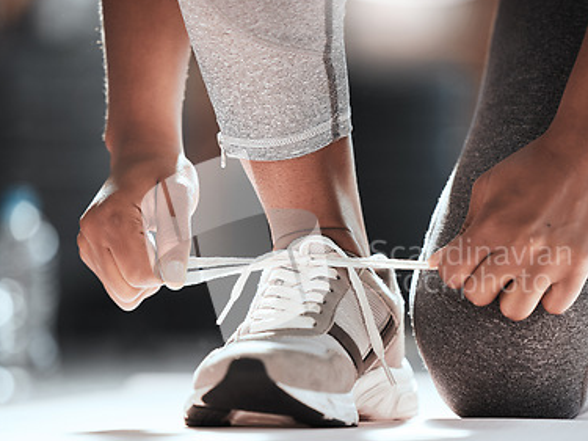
Judging by eye, the white sneaker at pixel 308,342 is 80.2 cm from the camera.
The camera sees point 532,383 at a depth of 92.8 cm.
Judging by eye, the rubber outsole at pixel 251,399 is 77.4 cm from the camera.
Point 372,328 is at a depth of 86.2 cm.
The depth of the shoe sole at pixel 300,404 is 77.7 cm.
Of point 526,66 and the shoelace at pixel 301,264, the more distant from the viewpoint is point 526,66.
